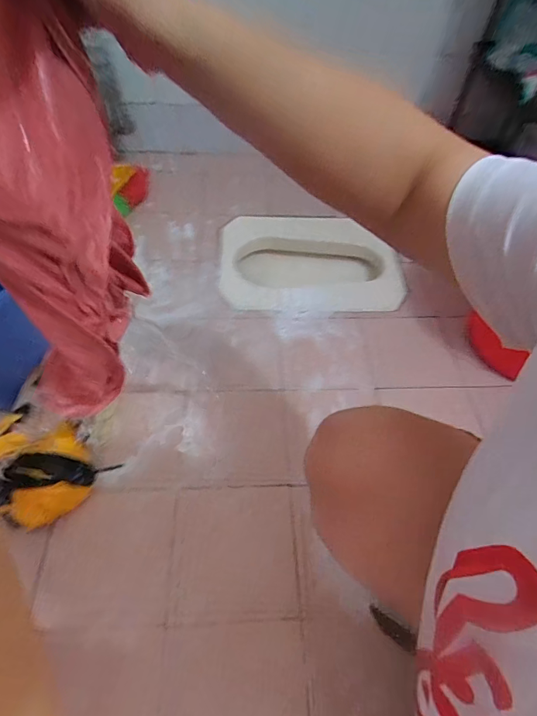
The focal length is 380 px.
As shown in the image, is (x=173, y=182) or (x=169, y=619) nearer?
(x=169, y=619)

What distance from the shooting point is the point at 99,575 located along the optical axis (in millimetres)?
577

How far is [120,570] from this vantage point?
58.6cm

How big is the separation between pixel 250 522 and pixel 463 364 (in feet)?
1.891

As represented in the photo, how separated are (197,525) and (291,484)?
17.6cm

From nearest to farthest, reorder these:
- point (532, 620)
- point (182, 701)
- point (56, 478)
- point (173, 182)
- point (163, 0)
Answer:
point (532, 620) → point (163, 0) → point (182, 701) → point (56, 478) → point (173, 182)

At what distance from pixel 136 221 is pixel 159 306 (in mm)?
352

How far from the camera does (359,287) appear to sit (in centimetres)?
97.0

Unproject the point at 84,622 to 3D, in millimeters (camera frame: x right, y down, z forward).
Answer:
(-261, 375, 545)

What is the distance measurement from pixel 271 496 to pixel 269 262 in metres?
0.719

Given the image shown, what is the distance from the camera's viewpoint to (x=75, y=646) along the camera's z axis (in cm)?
52.9

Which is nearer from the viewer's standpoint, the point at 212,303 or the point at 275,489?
the point at 275,489

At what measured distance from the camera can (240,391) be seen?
0.794 meters

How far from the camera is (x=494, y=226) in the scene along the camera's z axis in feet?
0.837

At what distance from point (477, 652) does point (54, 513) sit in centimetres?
59.3

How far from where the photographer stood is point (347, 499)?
345mm

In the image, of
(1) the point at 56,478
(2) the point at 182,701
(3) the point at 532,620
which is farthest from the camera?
(1) the point at 56,478

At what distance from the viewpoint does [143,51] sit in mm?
267

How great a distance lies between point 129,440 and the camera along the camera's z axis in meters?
0.703

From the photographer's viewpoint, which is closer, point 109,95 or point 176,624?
point 176,624

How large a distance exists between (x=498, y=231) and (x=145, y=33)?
26.7 cm

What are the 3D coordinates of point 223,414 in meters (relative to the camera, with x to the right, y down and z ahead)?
(-0.090, 0.112, 0.763)

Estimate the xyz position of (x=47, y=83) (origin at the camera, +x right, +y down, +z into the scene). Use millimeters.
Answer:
(-148, -184, 257)
